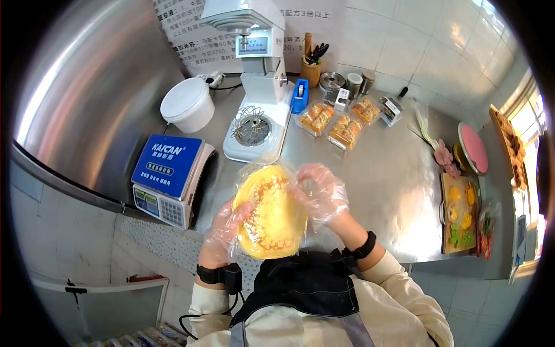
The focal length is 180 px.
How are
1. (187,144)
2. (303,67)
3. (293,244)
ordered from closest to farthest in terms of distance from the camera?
1. (293,244)
2. (187,144)
3. (303,67)

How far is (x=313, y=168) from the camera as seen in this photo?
0.327 meters

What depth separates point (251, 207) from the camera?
297 millimetres

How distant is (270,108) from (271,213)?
0.482 meters

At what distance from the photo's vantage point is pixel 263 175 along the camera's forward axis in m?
0.307

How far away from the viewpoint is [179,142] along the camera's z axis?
58.0 cm

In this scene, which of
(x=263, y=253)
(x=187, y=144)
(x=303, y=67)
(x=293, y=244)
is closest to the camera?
(x=263, y=253)

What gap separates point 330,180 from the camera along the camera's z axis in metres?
0.303

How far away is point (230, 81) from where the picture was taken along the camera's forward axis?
1.147 m

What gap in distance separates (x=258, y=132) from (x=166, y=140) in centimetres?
38.0

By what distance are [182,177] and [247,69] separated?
0.438 metres

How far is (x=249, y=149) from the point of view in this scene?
63.1 centimetres

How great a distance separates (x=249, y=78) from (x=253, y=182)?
44.6 centimetres

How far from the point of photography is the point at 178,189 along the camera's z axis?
50.8 centimetres

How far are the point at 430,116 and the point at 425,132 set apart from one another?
1.617 feet

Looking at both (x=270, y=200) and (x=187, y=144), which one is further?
(x=187, y=144)

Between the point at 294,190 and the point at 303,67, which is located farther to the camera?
the point at 303,67

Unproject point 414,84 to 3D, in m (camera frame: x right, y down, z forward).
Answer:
(0.676, -0.458, 0.620)

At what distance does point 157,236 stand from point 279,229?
1603mm

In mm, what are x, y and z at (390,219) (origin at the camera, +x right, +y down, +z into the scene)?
(386, 158, 529)

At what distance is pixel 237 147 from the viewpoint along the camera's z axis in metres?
0.633

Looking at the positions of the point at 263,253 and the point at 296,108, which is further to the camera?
the point at 296,108

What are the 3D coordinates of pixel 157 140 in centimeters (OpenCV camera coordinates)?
(-51.5, -14.2, 60.2)
